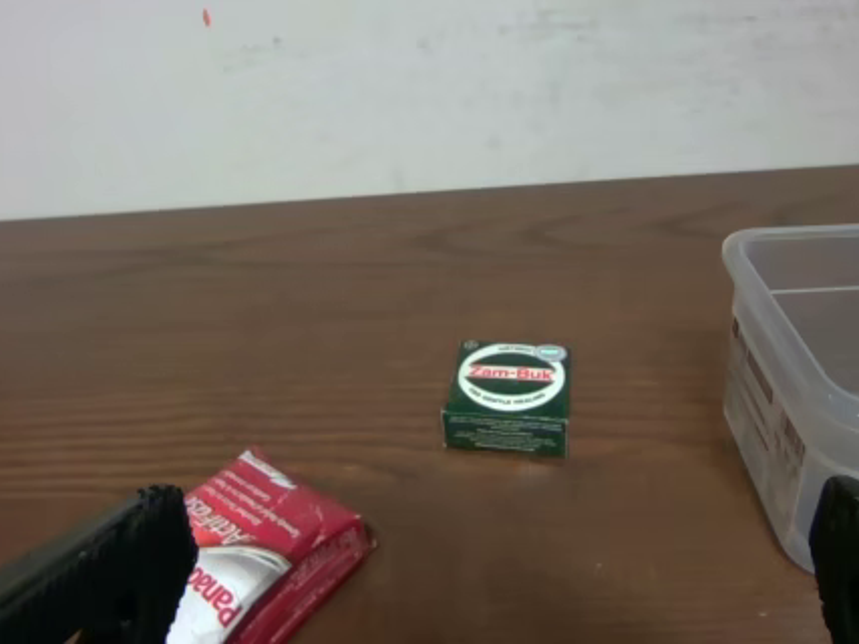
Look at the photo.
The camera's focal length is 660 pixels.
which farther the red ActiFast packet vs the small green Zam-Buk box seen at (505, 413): the small green Zam-Buk box
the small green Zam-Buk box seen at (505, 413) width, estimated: 5.9 centimetres
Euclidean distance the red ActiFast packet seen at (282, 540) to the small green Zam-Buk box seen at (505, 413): 11.8 centimetres
